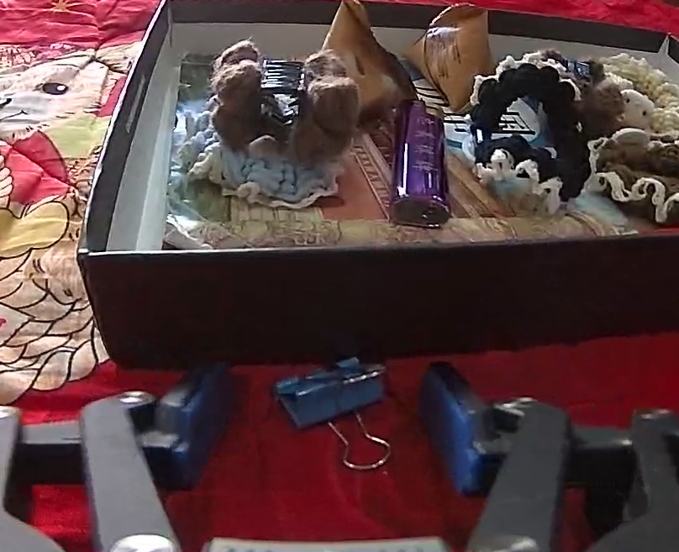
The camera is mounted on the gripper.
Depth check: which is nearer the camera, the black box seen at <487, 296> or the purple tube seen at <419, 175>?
black box
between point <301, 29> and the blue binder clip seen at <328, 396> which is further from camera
point <301, 29>
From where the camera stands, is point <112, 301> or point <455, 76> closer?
point <112, 301>
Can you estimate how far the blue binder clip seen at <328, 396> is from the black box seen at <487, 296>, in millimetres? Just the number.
51
